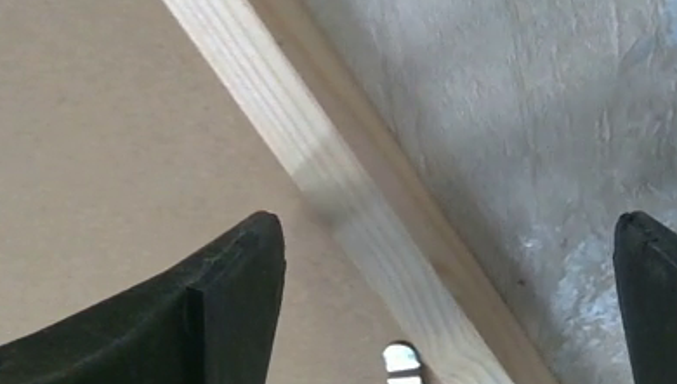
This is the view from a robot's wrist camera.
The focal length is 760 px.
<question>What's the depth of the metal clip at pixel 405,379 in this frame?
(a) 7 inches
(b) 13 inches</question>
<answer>a</answer>
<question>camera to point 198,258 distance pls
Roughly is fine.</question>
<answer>5 inches.</answer>
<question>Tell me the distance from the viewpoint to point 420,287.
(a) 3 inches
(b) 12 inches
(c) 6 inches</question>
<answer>c</answer>
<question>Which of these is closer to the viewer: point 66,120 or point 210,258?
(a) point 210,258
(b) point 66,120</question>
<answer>a</answer>
